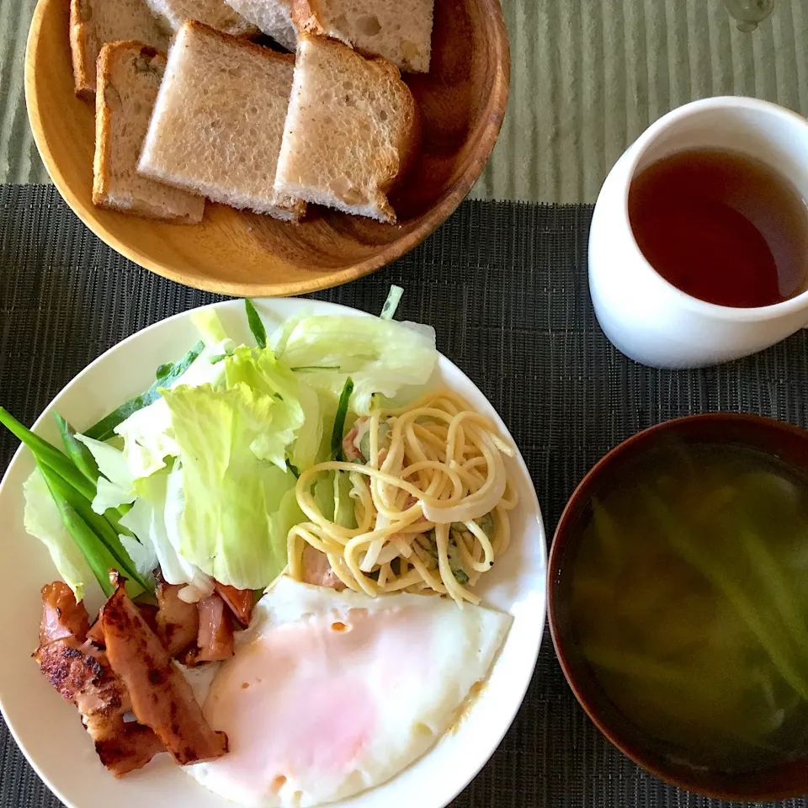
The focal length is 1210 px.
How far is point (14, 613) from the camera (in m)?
0.489
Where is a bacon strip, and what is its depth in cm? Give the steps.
Pixel: (91, 683)
Endpoints: (42, 587), (136, 768)
Apparent size = sqrt((136 - 42)**2 + (768 - 587)**2) = 204 px
Real size ~ 8.0 cm
Distance = focal length * real size / apparent size = 1210 * 8.0 / 204 = 47.5 cm
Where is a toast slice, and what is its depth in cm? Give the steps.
Pixel: (220, 119)
Endpoints: (205, 25), (236, 207)
Apparent size = sqrt((236 - 205)**2 + (207 - 25)**2) = 185 px
Real size ~ 7.8 cm
Distance = focal length * real size / apparent size = 1210 * 7.8 / 185 = 51.0 cm
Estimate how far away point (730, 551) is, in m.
0.446
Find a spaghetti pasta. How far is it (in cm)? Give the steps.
Pixel: (413, 502)
Endpoints: (295, 578), (502, 440)
Apparent size = sqrt((502 - 295)**2 + (578 - 440)**2) = 249 px
Real size ~ 10.1 cm
Distance = focal length * real size / apparent size = 1210 * 10.1 / 249 = 49.1 cm
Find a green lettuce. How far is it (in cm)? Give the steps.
Pixel: (233, 482)
Endpoints: (236, 361), (248, 588)
Apparent size = sqrt((248 - 236)**2 + (588 - 361)**2) = 227 px
Real size ~ 9.1 cm
Distance = focal length * real size / apparent size = 1210 * 9.1 / 227 = 48.5 cm
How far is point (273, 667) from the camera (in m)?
0.489
